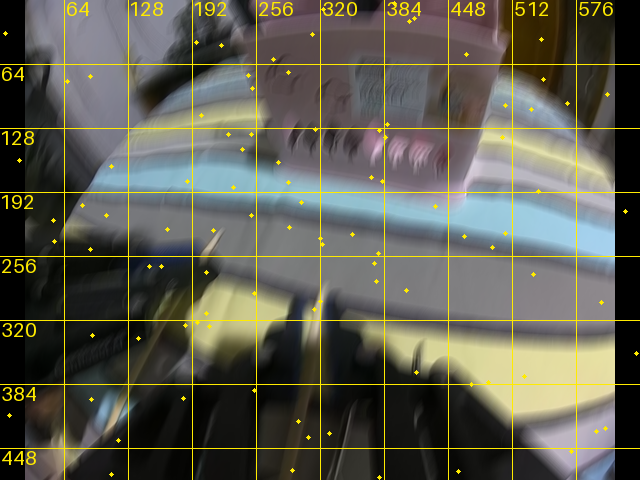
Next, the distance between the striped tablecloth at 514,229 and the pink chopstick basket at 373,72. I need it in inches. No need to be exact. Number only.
5
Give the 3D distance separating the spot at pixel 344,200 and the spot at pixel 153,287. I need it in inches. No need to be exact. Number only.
5
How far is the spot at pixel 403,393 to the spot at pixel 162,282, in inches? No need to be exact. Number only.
5
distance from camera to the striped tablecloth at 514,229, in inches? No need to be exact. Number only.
5
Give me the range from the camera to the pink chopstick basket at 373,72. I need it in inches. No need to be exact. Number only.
4
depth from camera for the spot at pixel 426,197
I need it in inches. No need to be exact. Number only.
6
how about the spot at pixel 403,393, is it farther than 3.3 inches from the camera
no
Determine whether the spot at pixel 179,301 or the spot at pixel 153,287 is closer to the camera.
spot at pixel 153,287
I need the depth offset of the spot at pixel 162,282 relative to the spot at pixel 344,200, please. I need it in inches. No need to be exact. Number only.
-2
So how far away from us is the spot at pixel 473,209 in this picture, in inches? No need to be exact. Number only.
6
